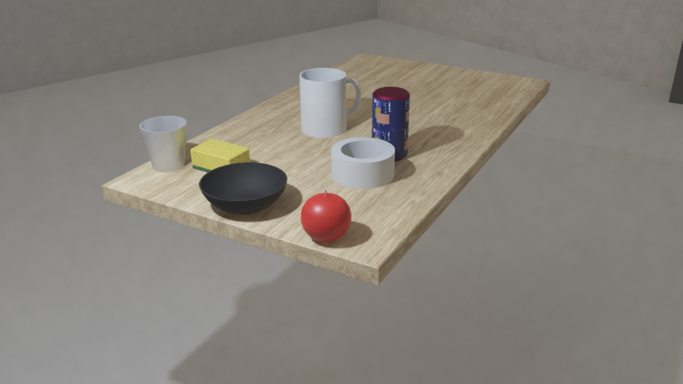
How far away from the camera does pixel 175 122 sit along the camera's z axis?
1.20 meters

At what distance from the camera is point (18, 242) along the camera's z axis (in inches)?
95.97

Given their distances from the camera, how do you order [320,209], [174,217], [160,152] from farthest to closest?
1. [160,152]
2. [174,217]
3. [320,209]

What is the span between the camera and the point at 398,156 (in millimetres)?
1206

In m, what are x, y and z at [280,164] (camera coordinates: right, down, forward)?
(-0.110, -0.048, 1.203)

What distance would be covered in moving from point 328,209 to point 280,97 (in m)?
0.66

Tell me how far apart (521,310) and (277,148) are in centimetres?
113.4

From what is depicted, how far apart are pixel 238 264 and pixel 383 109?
1.27 m

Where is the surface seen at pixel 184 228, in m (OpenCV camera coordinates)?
(-0.587, 0.136, 2.524)

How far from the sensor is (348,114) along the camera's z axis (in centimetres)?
135.9

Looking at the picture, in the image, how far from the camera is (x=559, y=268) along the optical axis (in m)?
2.27

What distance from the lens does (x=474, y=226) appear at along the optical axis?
252.2 centimetres

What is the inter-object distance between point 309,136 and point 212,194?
1.033ft

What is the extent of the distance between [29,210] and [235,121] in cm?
162.9

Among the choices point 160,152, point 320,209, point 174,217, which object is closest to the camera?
point 320,209

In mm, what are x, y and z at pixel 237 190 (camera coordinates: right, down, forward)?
(-170, -3, 1099)

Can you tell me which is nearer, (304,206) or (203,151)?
(304,206)

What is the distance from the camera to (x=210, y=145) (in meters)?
1.19

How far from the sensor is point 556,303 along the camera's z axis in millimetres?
2096

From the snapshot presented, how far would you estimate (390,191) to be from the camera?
43.62 inches

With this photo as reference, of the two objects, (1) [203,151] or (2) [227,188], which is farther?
(1) [203,151]

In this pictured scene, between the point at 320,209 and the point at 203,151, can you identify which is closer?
the point at 320,209

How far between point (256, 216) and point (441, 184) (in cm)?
31.7
